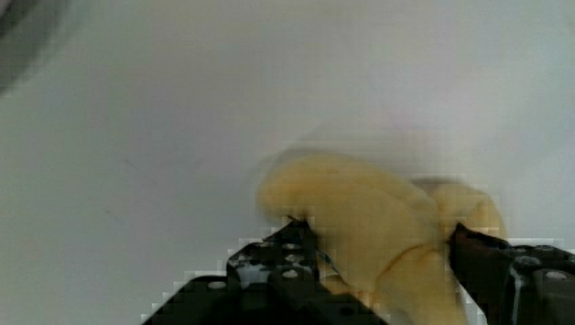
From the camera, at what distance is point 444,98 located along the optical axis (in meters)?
0.169

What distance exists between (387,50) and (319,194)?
0.063m

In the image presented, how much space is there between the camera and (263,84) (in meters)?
0.167

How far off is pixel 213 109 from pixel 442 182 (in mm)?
99

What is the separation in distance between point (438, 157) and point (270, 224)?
0.075 metres

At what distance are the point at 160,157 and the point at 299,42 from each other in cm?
7.2

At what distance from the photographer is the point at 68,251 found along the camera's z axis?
16.5cm

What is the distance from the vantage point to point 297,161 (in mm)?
172

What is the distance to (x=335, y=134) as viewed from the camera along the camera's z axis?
17.5cm

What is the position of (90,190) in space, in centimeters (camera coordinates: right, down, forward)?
(-8.1, 1.3, 16.6)

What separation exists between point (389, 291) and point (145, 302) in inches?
3.74

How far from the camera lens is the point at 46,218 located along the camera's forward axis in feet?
0.539

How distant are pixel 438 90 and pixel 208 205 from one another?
104 millimetres

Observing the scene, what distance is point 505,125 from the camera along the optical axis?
169 mm

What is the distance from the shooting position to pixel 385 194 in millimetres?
159

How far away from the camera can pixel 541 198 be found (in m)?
0.169

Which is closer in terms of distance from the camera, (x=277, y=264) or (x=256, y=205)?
(x=277, y=264)

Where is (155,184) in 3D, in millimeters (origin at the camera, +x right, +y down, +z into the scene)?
(-56, 11, 168)

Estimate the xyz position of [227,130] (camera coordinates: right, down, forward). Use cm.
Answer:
(-2.7, -1.1, 16.9)

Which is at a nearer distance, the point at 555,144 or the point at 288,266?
the point at 288,266

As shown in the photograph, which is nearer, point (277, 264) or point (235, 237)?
point (277, 264)
